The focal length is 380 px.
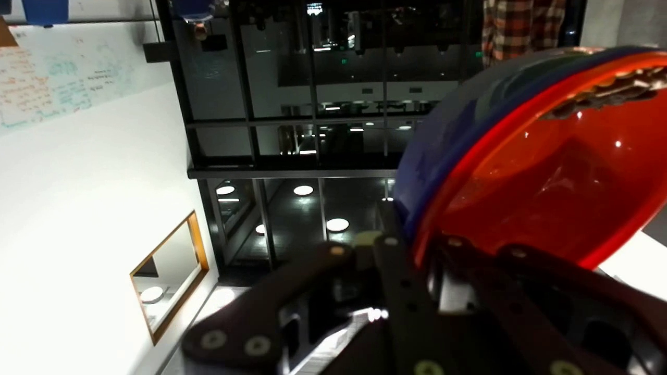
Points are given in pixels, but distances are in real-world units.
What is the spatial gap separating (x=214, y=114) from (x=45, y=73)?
231.2 centimetres

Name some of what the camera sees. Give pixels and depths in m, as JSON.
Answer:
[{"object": "blue bowl", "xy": [553, 172], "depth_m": 0.215}]

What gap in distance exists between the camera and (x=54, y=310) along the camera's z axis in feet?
11.960

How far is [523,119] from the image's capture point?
118 mm

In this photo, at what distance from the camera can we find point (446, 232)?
0.722 ft

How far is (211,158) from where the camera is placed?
19.580ft

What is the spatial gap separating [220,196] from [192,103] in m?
1.540

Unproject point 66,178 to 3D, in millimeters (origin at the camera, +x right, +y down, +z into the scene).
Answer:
(-2655, -90, 3806)

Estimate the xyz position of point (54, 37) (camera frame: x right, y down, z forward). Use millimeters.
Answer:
(-2707, -1458, 3707)

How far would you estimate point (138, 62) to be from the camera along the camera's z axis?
15.458 ft

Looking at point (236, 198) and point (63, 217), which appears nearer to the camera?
point (63, 217)

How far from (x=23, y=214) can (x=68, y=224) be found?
45.5 centimetres

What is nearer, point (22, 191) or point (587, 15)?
point (22, 191)

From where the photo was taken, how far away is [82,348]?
3902 millimetres

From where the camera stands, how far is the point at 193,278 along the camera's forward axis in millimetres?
5885

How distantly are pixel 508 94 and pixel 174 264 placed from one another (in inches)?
239.84

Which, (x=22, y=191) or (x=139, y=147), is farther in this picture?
(x=139, y=147)

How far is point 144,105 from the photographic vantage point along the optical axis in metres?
4.810
